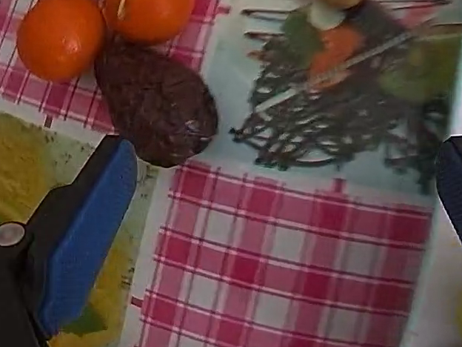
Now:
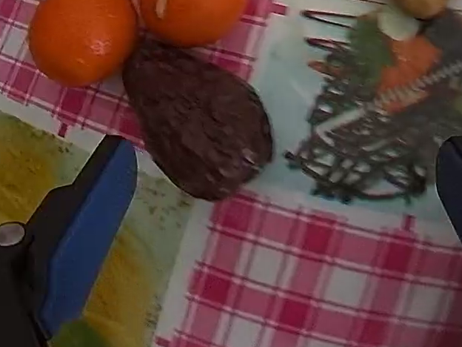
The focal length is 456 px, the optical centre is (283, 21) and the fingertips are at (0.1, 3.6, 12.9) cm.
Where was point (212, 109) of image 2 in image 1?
[163, 89]
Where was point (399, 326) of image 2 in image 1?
[338, 280]
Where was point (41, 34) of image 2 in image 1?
[27, 42]
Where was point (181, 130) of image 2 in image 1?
[139, 108]
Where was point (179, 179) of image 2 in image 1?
[139, 149]
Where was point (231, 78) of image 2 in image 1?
[183, 68]
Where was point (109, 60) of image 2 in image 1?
[82, 58]
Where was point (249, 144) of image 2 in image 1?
[193, 116]
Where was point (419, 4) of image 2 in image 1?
out of view
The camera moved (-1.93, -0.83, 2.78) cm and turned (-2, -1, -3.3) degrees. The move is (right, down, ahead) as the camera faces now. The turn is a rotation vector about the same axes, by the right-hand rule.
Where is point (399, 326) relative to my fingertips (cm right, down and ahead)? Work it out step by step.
Same point in image 1: (338, 280)
Lens distortion: too large to triangulate
Estimated depth ≈ 11.7 cm
Right of the camera ≈ 3.7 cm
Down from the camera ≈ 9.6 cm
Offset = (right, down, depth) - fingertips = (3.7, 9.6, 11.7) - (0.1, 3.6, 12.9) = (3.6, 6.0, -1.2) cm
If I closed now, would that point be between the fingertips? no
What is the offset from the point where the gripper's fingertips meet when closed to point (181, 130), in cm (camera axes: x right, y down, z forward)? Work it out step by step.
Same point in image 1: (139, 108)
Lens distortion: small
With the camera's turn undone = (139, 108) rotated by (2, 1, 3.3) degrees = (144, 83)
Disparity in y = 83 - 130 = -47 px
Pixels from centre = 83 - 21 = 62 px
Depth = (focal length · move down - pixels from centre · move ahead) / disparity = (456 · (-0.83) - 62 · 2.78) / (-47) = (-378.48 - 172.36) / (-47) = -550.84 / (-47) = 11.7 cm
Right of the camera = (x - centre x) · depth / focal length = (181 - 283) · 11.7 / 456 = -2.6 cm
Down from the camera = (y - centre y) · depth / focal length = (130 - 21) · 11.7 / 456 = 2.8 cm
Offset = (right, down, depth) - fingertips = (-2.6, 2.8, 11.7) - (0.1, 3.6, 12.9) = (-2.7, -0.8, -1.2) cm
If I closed now, would that point be between the fingertips? maybe
